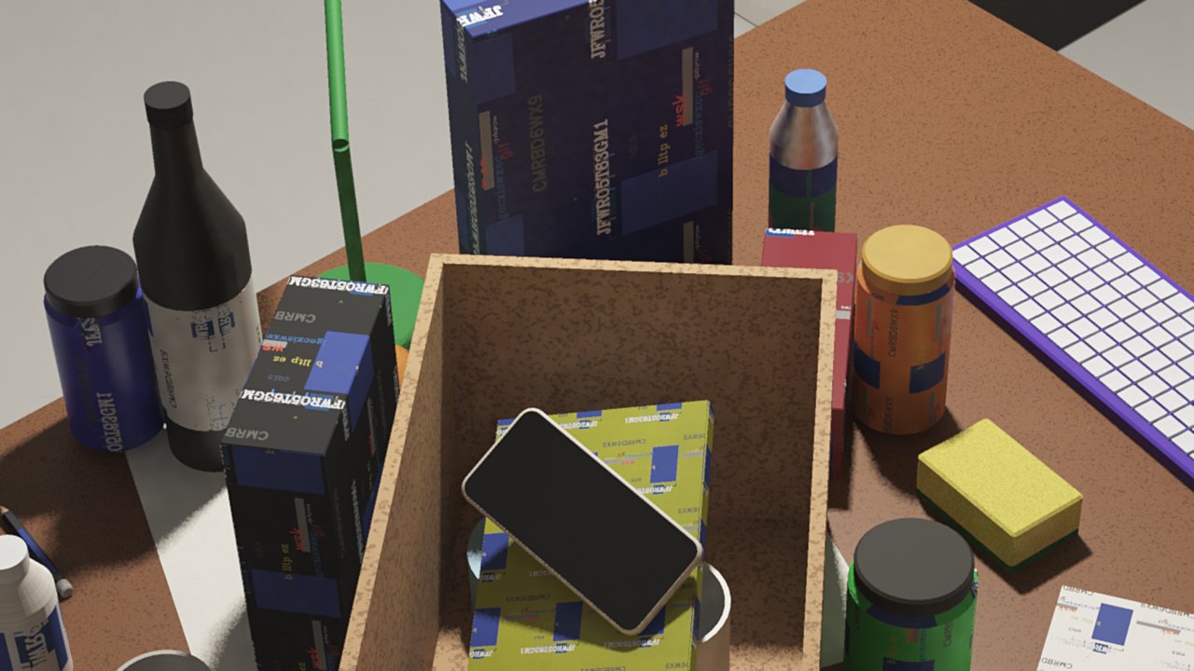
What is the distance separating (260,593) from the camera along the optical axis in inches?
67.74

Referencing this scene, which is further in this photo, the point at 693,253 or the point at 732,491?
the point at 693,253

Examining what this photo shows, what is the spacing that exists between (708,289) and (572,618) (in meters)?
0.236

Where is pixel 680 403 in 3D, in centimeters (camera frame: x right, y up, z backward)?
(5.2, -4.3, -171.2)

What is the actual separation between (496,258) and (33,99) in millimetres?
1804

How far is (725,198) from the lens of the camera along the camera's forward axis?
2036 mm

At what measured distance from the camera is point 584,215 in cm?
198.1

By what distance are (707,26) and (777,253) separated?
0.578ft

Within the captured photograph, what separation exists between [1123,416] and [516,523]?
500mm

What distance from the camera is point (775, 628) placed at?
1793 mm

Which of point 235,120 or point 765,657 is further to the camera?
point 235,120

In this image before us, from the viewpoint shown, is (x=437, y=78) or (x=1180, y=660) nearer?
(x=1180, y=660)

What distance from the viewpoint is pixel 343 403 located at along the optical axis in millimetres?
1661

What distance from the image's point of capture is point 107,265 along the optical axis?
187.5 cm

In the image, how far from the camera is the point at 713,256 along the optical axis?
206.8 cm

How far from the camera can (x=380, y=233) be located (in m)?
2.120

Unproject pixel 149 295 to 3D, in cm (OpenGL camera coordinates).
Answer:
(-30.0, 2.7, -183.2)
